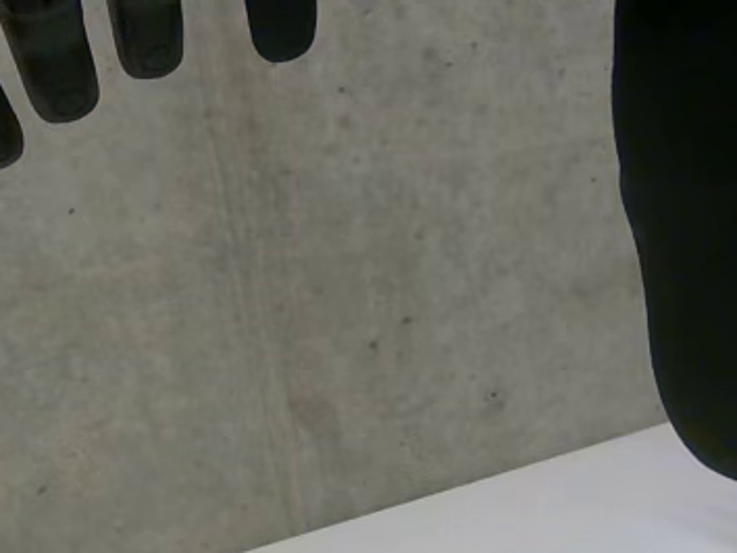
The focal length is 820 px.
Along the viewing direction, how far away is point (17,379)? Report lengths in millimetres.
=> About 632 mm.
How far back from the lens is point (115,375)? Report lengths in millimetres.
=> Around 662 mm.
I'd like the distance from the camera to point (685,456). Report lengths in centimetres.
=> It's about 75 cm away.
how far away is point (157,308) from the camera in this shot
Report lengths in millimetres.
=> Somewhere near 675 mm.
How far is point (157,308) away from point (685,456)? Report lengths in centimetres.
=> Straight line: 49 cm.
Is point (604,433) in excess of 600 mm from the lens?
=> yes
